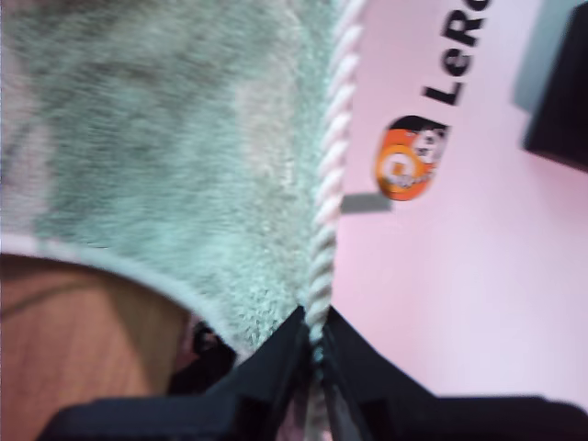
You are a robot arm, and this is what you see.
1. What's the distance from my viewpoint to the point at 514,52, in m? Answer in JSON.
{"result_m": 0.234}
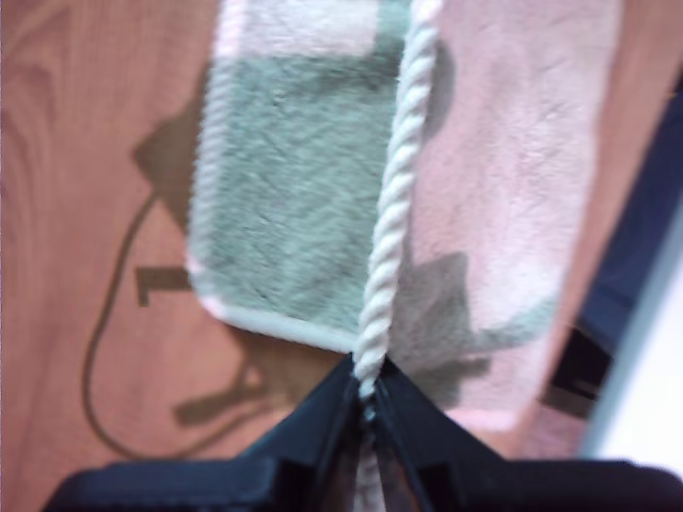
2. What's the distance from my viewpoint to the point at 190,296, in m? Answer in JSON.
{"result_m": 0.238}
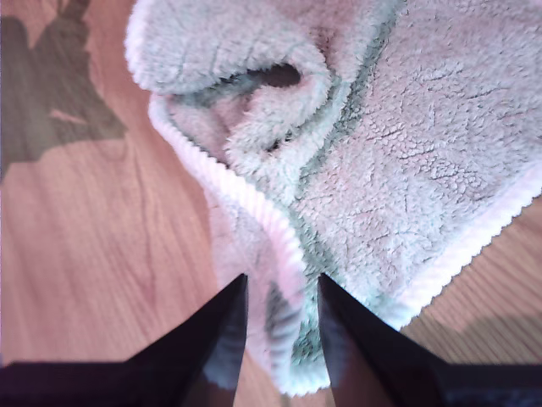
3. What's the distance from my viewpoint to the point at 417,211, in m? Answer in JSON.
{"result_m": 0.177}
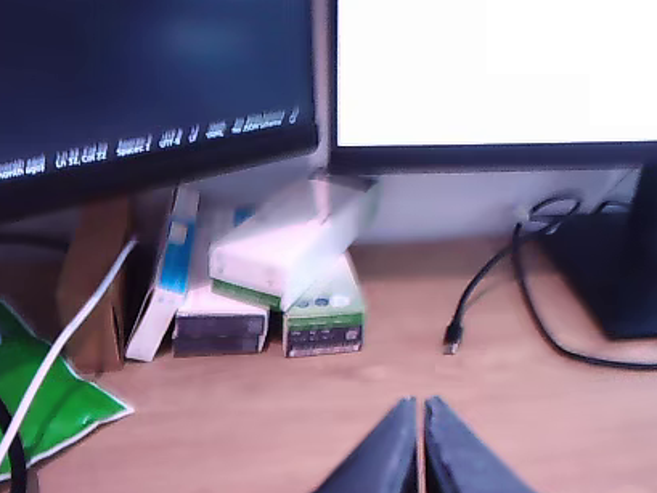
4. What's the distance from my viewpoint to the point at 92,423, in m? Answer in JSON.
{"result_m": 0.389}
